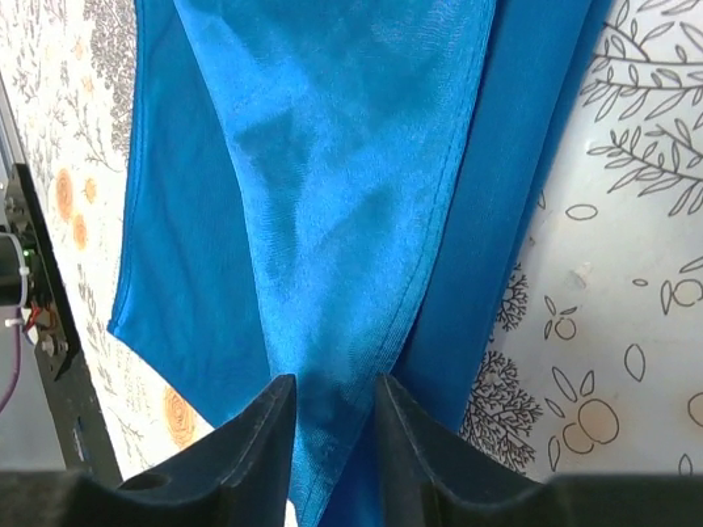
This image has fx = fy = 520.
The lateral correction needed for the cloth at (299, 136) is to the left.
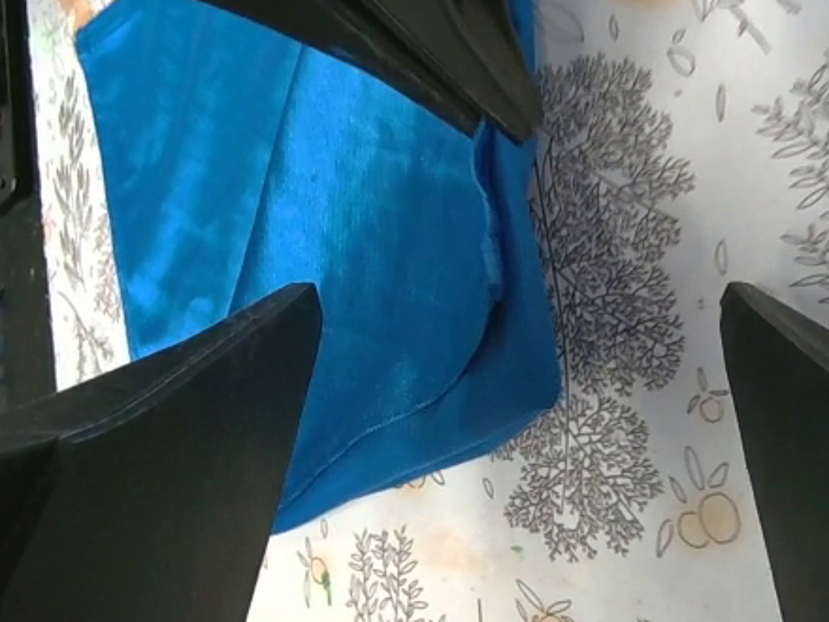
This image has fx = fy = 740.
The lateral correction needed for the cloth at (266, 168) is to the left.
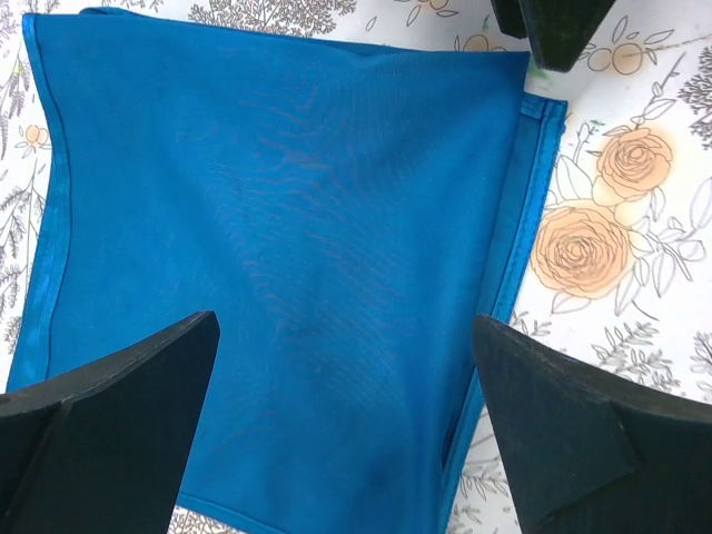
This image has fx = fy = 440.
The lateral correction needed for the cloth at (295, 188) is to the left.
